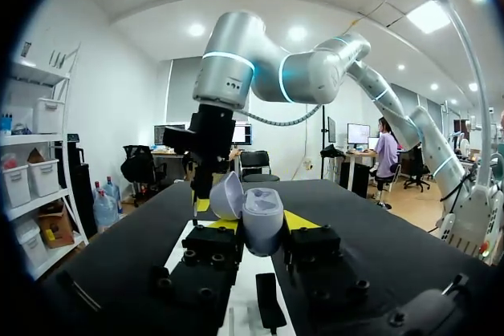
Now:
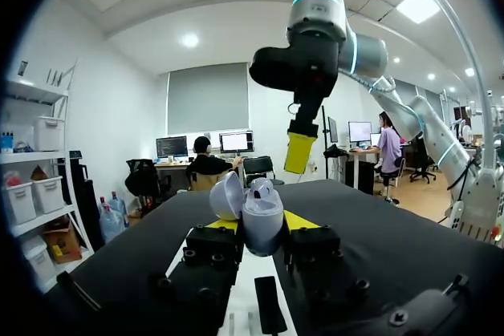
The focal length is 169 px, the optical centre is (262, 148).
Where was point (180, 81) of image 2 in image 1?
[183, 69]
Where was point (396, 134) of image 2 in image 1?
[394, 140]
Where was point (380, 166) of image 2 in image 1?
[376, 170]
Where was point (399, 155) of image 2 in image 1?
[395, 161]
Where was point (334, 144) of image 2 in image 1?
[331, 144]
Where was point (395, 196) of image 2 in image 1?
[387, 201]
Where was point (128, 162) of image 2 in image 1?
[125, 147]
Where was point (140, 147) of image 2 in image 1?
[137, 133]
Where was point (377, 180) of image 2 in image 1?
[371, 184]
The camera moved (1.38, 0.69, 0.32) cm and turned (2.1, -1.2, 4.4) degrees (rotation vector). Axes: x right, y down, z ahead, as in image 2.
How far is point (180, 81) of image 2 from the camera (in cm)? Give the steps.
Match in image 1: (183, 69)
Lens distortion: too large to triangulate
Estimated depth ≈ 272.7 cm
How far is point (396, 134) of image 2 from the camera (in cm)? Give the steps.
Match in image 1: (394, 140)
Lens distortion: too large to triangulate
Estimated depth ≈ 163.3 cm
